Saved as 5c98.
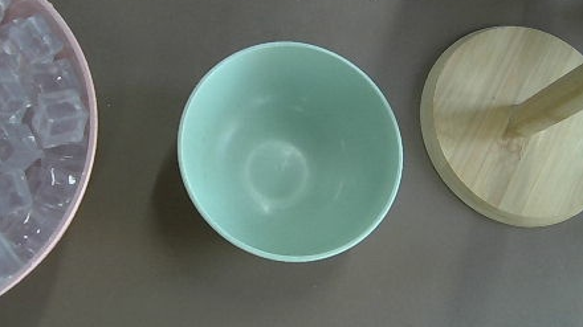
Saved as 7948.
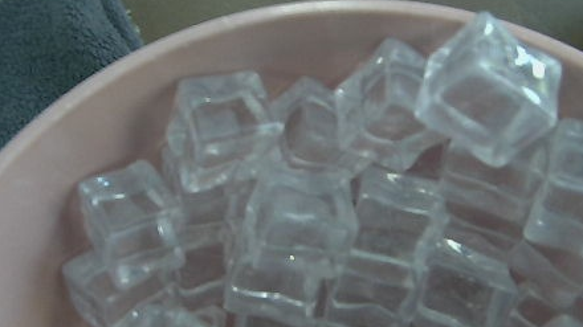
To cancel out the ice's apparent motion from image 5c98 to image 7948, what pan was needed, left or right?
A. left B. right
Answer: B. right
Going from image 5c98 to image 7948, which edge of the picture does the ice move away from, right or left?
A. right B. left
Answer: B. left
